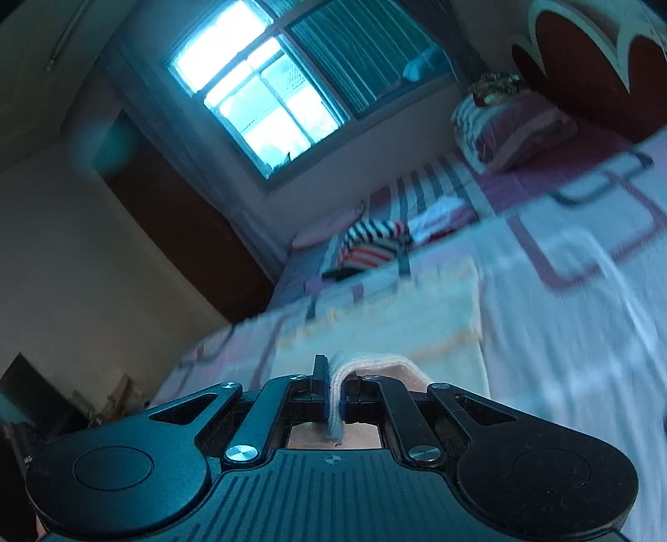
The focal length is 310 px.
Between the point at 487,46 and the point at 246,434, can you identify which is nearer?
the point at 246,434

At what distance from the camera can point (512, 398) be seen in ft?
0.91

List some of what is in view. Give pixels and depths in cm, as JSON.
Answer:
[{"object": "cream cloth", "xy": [396, 329], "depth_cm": 47.9}, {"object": "bed", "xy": [563, 334], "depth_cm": 28.2}]

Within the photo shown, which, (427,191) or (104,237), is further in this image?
(104,237)

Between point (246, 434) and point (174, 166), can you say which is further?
point (174, 166)

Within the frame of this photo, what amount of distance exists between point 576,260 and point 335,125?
75.11 inches

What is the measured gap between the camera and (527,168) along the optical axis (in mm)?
1011

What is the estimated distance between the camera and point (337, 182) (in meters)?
1.97

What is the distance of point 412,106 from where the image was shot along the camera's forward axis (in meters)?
1.59

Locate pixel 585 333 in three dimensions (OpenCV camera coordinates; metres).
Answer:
(0.283, 0.049, 0.261)

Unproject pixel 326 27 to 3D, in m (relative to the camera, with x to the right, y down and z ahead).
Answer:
(-0.034, -1.652, 1.453)

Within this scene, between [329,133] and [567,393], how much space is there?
2.05 metres

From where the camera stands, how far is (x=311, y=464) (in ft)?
0.18

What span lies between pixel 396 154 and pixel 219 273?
1751 millimetres

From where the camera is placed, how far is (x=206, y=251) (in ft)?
8.14

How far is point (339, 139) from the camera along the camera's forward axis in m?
1.83

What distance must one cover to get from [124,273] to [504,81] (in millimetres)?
2952

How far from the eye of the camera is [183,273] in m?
2.72
